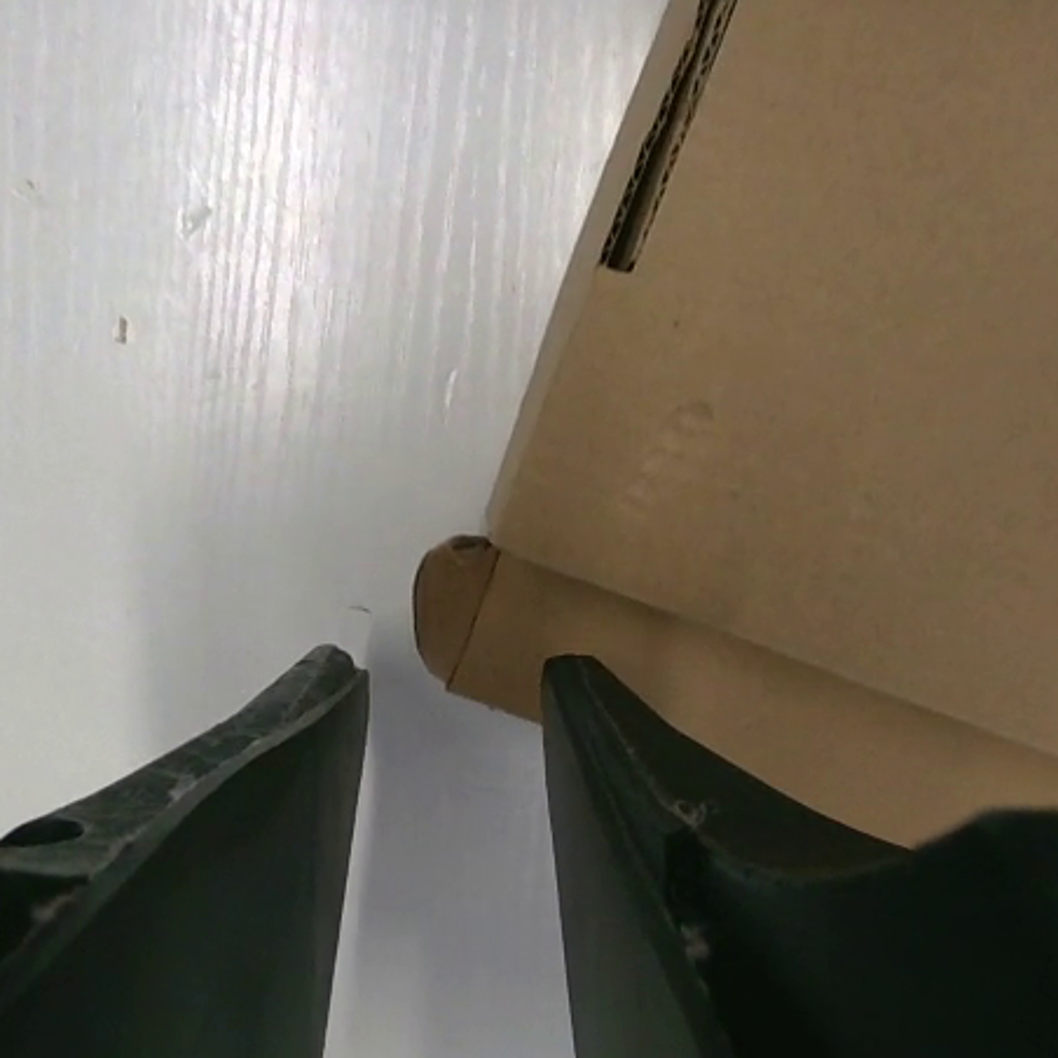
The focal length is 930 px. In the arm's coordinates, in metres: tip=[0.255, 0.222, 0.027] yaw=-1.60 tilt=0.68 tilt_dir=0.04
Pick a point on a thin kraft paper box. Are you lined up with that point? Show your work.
Thin kraft paper box: pixel (878, 422)
Going straight down, the gripper lands at: (455, 653)
Error right in the image ≈ 0.058 m
Error up in the image ≈ 0.041 m
Image right, in the arm's axes = (cos(yaw), sin(yaw)) = (cos(-1.60), sin(-1.60)) = (-0.029, -1.000)
Image up, in the arm's axes = (-sin(yaw), cos(yaw)) = (1.000, -0.029)
Move = error right * image right + error up * image up = 0.058 * (-0.029, -1.000) + 0.041 * (1.000, -0.029) = (0.039, -0.059) m
New position = tip + move = (0.255, 0.222) + (0.039, -0.059) = (0.294, 0.163) m
Length of the move = sqrt(0.039^2 + (-0.059)^2) = 0.071 m
Lined up (within 0.02 m)? 0.071 >= 0.02, so no
